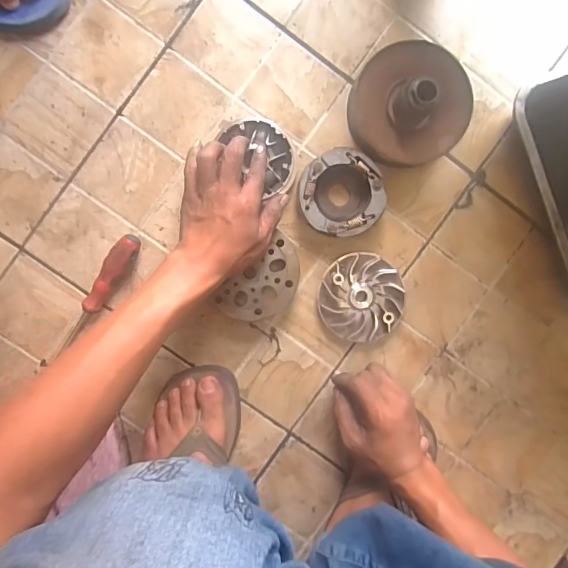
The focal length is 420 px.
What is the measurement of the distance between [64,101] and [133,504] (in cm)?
48.3

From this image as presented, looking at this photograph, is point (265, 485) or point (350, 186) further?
point (265, 485)

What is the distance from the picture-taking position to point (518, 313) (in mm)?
546

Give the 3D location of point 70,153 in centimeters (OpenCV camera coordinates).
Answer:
(-25.7, -15.7, 49.7)

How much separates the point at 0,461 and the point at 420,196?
48.6cm

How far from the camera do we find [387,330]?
52.5cm

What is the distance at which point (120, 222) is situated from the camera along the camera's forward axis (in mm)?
510

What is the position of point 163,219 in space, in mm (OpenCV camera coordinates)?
(-148, -81, 514)

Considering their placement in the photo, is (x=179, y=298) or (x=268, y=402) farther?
(x=268, y=402)

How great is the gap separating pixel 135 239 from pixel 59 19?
27.6 cm

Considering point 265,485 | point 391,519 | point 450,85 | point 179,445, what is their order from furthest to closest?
point 265,485, point 179,445, point 450,85, point 391,519

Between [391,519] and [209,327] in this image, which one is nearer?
[391,519]

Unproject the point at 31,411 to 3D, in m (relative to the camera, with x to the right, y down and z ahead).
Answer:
(-0.183, 0.091, 0.320)

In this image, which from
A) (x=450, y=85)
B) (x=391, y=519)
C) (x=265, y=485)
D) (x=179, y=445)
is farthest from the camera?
(x=265, y=485)

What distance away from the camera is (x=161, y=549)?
16.1cm

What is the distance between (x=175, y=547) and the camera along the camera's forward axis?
163 mm

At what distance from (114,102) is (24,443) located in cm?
37.7

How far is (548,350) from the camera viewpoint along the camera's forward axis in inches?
21.86

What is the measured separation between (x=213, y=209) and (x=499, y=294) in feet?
1.245

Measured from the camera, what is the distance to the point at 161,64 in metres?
0.486

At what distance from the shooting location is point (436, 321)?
1.781 feet

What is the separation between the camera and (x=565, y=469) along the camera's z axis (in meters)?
0.575

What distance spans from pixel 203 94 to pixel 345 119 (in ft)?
0.582
